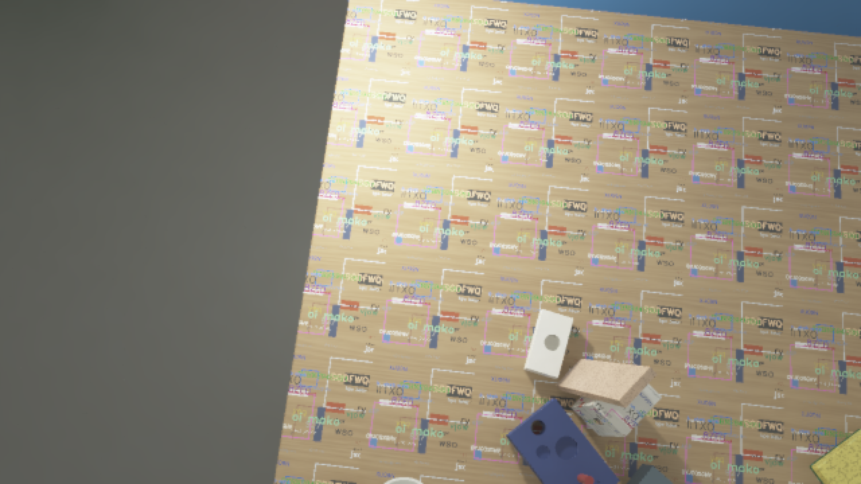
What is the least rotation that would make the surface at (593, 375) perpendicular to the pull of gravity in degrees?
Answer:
80
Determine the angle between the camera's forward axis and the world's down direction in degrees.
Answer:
14
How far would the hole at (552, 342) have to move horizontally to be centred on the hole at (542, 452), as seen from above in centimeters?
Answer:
16
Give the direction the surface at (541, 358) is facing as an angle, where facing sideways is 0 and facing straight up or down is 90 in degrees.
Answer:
90
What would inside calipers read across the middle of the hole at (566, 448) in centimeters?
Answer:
3
